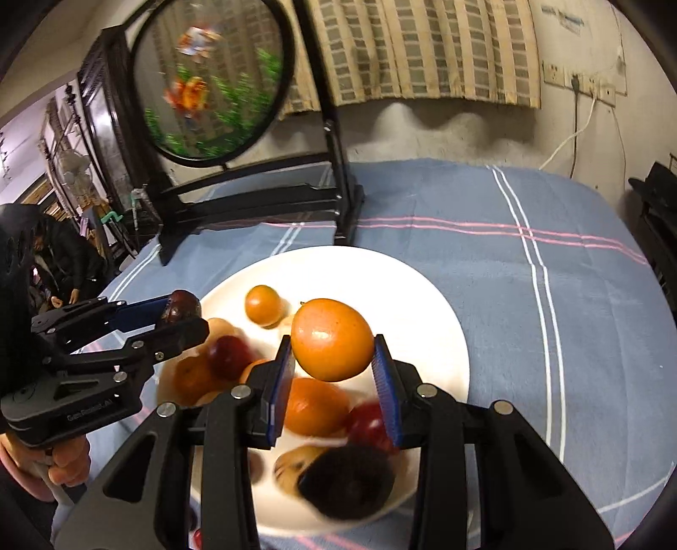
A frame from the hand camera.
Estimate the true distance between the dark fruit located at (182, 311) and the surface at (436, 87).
32.6 in
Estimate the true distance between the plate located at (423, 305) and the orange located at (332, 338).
4.7 in
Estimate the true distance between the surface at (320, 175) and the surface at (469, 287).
14.2 in
